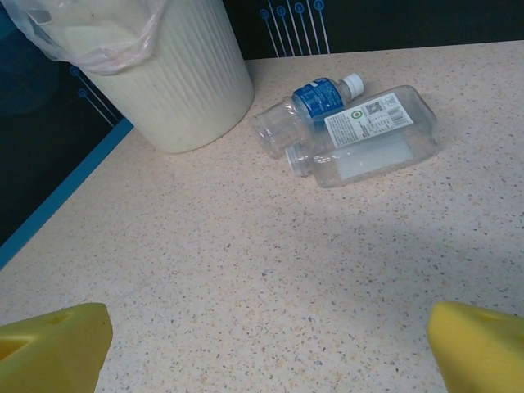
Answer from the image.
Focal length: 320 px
- Work out how much the end effector should move sideways and vertically to point at the white cap near (354, 81). In centimetres, please.
- It needs 11.7 cm to the right and 2.6 cm up.
- Should the gripper go up or down in the onboard camera view so it's aimed squarely at the blue label?
- Needs to go up.
- left or right of the gripper, the blue label?
- Right!
- What direction, left or right, puts the gripper in line with the bottle near (381, 135)?
- Right, no doubt.
- would 90 cm of forward travel leave the gripper short of the white cap near (354, 81)
- No
